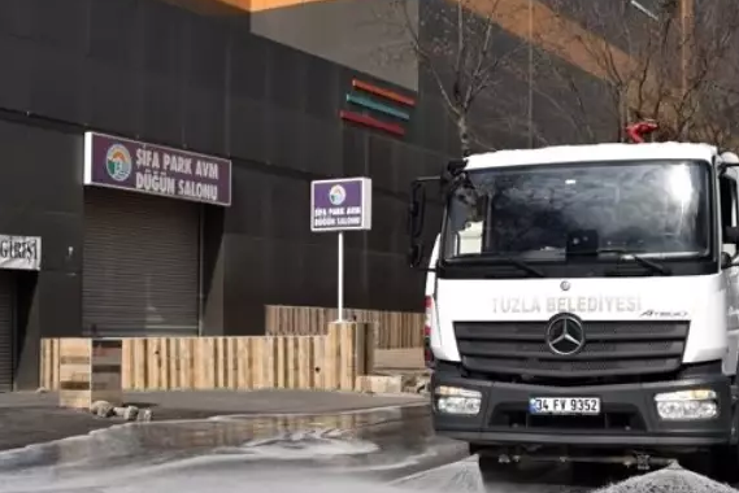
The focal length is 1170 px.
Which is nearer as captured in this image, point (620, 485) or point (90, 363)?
point (620, 485)

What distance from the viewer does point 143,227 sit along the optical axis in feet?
82.7

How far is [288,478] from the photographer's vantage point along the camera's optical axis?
393 inches

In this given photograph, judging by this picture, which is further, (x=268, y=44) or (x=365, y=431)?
(x=268, y=44)

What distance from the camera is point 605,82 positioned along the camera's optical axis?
3389 cm

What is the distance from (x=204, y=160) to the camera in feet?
84.1

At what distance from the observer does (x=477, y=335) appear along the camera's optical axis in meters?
8.77

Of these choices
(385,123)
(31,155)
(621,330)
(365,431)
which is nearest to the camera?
(621,330)

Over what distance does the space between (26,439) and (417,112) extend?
2020cm

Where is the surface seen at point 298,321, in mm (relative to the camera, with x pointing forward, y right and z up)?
(28165, -1711, -1810)

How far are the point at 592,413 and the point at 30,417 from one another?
1042 cm

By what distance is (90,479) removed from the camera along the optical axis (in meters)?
10.1

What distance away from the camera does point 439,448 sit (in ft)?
41.4

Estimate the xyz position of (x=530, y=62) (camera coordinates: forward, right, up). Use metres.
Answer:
(35.02, 4.81, 5.45)

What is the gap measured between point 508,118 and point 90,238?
15061mm

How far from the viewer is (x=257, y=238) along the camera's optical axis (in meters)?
27.4

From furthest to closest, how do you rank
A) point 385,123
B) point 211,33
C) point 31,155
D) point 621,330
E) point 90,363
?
point 385,123 > point 211,33 > point 31,155 > point 90,363 > point 621,330

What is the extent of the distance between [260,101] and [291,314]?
16.6ft

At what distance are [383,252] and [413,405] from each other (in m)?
12.2

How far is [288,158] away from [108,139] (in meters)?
5.74

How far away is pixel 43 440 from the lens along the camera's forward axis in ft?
44.2

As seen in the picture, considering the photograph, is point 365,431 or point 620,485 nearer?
point 620,485

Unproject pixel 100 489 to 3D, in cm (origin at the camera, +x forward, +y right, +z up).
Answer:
(938, -216, -196)
